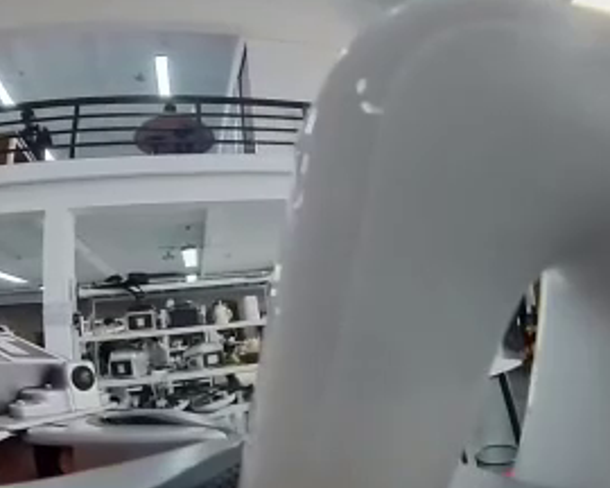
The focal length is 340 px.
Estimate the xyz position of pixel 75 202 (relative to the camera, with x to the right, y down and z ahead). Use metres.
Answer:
(-1.980, -0.374, 2.621)

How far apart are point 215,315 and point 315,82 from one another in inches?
121.88

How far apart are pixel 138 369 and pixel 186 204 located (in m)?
1.523

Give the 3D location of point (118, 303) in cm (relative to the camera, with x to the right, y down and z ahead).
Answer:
(-184.7, 58.4, 310.0)

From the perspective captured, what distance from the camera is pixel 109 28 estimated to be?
11.400 ft

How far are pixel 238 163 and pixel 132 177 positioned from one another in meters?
0.974

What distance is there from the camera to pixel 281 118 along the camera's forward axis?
3.664 m

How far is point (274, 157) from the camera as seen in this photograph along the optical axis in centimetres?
327.0

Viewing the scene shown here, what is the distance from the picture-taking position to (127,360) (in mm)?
2627

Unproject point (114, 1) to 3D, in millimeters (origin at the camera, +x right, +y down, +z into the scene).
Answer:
(-2354, -3029, 3411)

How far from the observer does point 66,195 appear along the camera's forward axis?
102.54 inches

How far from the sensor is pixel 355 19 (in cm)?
430.9

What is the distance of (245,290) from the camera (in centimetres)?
331.9

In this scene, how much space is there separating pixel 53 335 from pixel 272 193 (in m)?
2.283

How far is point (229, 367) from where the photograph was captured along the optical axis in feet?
9.391

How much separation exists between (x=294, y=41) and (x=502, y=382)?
169.69 inches

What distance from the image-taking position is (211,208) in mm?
3277
